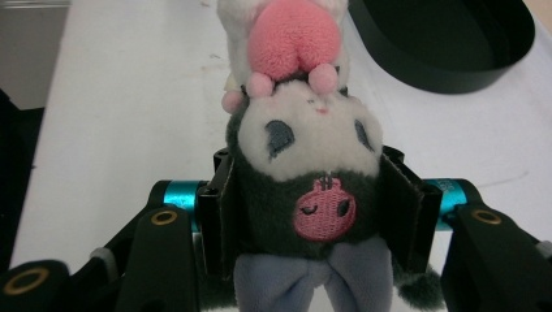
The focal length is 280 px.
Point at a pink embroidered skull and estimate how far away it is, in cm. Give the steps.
Location: (324, 217)
Opposite edges: (301, 235), (345, 191)
Apparent span = sqrt((345 - 301)^2 + (235 - 191)^2) = 62 px
Real span: about 1.4 cm
Distance from the camera = focal length * real span / apparent span = 280 * 1.4 / 62 = 6.3 cm
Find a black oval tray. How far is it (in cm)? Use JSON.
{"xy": [445, 43], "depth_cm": 29.0}
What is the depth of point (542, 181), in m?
0.227
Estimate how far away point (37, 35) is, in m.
1.253
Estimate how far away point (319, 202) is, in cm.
6.5
